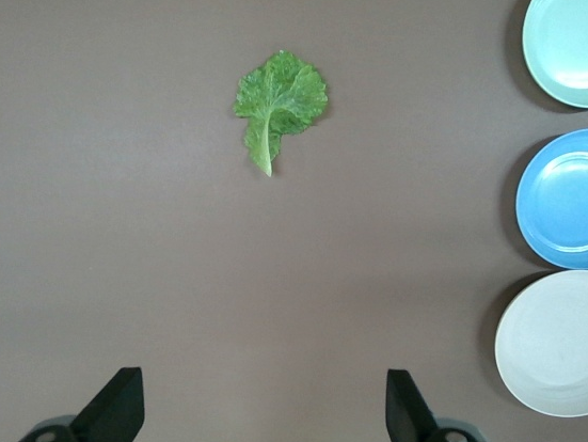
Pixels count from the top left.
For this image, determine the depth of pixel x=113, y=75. 59.9 cm
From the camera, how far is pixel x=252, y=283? 62.4 cm
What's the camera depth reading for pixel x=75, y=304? 63.2 cm
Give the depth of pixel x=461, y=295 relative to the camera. 62.1 cm
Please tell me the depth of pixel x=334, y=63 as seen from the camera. 59.3 cm
